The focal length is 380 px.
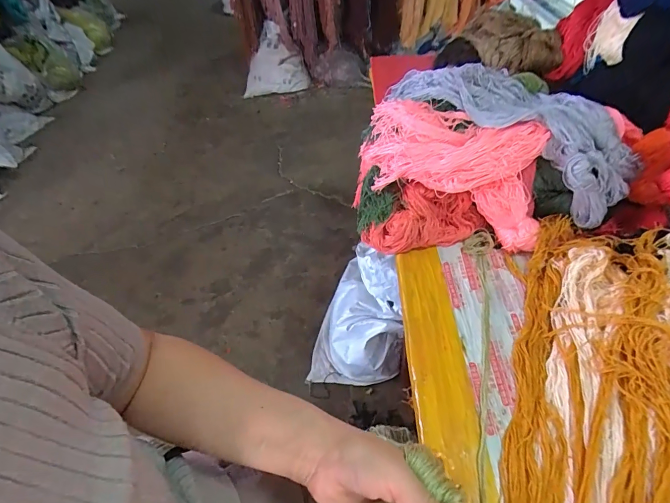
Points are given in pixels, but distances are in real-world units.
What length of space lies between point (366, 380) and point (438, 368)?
0.66 meters

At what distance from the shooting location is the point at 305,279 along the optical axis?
1342 millimetres

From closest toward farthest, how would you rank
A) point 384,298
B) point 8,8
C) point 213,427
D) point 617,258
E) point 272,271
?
point 213,427
point 617,258
point 384,298
point 272,271
point 8,8

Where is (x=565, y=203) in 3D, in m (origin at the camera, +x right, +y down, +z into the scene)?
(0.325, -0.068, 0.534)

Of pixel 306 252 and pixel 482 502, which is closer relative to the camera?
pixel 482 502

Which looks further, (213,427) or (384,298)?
(384,298)

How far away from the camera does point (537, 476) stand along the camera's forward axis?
1.176 ft

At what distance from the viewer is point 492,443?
38.6 cm

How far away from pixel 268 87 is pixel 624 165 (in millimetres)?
2223

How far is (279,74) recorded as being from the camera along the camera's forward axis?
2.23m

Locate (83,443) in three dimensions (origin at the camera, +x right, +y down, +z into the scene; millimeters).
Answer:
(-138, 105, 209)

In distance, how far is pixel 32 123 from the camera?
2.08 metres

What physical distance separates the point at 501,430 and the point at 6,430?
0.41 m

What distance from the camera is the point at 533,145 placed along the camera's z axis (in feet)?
1.70

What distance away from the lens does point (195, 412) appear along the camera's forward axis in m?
0.35

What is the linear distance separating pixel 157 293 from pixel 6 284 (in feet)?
4.13

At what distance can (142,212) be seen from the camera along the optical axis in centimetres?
166.2

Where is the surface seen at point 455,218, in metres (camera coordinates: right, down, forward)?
(0.186, -0.051, 0.586)

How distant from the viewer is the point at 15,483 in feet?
0.56

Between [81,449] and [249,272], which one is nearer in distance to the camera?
[81,449]

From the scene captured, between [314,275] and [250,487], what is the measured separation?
0.95 meters

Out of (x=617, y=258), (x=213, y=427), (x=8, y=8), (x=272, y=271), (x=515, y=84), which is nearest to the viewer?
(x=213, y=427)

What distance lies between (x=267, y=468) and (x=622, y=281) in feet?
1.48
